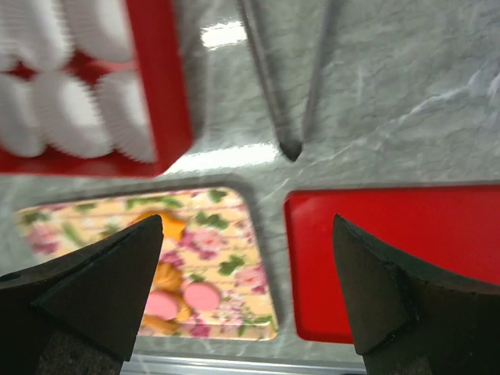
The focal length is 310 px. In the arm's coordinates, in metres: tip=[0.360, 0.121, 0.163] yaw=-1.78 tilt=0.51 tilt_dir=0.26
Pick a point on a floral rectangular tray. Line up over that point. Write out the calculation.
Floral rectangular tray: at (216, 251)
Spot straight below the gripper: (289, 143)
Gap right in the image ~ -0.076 m
Gap up in the image ~ -0.130 m
Image right, in the arm's axes = (cos(yaw), sin(yaw)) = (cos(-1.78), sin(-1.78)) = (-0.208, -0.978)
Image up, in the arm's axes = (-sin(yaw), cos(yaw)) = (0.978, -0.208)
Move = gap right * image right + gap up * image up = -0.076 * (-0.208, -0.978) + (-0.130) * (0.978, -0.208) = (-0.111, 0.101) m
New position = tip + move = (0.360, 0.121) + (-0.111, 0.101) = (0.249, 0.222) m
Distance to move = sqrt((-0.111)**2 + 0.101**2) = 0.150 m
Lined up to begin with (within 0.02 m)? 0.150 >= 0.02, so no
